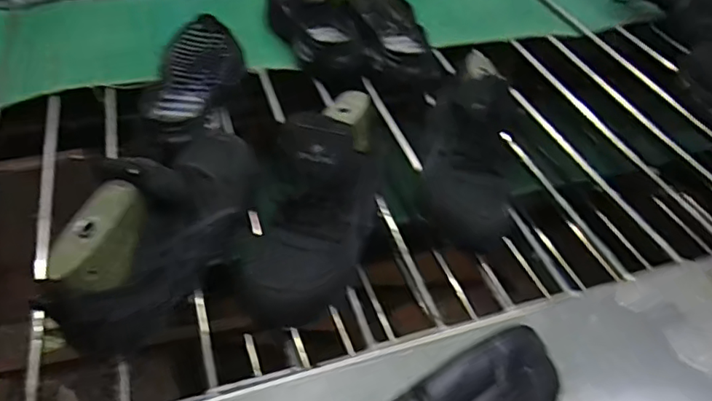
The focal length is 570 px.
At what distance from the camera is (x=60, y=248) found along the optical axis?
1.409ft

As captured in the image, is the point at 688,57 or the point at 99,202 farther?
the point at 688,57

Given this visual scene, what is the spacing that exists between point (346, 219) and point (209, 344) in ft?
0.54

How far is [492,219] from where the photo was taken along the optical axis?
56.7 centimetres

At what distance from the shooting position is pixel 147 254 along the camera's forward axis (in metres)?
0.49

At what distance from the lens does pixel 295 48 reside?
0.85 metres

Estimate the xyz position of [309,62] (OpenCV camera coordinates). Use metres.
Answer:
(-0.069, -0.203, 0.832)

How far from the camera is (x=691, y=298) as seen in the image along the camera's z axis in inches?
20.21

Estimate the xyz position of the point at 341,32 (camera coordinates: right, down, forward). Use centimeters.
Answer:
(-2.1, -25.0, 84.4)

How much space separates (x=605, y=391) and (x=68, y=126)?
0.67m

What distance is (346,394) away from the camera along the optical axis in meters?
0.43

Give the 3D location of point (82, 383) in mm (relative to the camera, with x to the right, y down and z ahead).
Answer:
(-353, 236, 731)

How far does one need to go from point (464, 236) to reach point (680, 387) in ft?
0.74

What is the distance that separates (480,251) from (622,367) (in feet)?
0.55

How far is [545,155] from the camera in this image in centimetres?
74.8

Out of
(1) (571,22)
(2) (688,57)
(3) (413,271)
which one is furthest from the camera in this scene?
(1) (571,22)

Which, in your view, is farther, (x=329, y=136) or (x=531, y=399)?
(x=329, y=136)

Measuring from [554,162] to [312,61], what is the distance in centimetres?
36.9

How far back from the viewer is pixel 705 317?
0.50 m

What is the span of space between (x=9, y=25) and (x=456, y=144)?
753 millimetres

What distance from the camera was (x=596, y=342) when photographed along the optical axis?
47.9cm

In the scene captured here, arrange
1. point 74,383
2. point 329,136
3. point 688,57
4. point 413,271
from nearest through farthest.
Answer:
point 329,136, point 413,271, point 74,383, point 688,57

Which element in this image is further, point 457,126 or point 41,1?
point 41,1
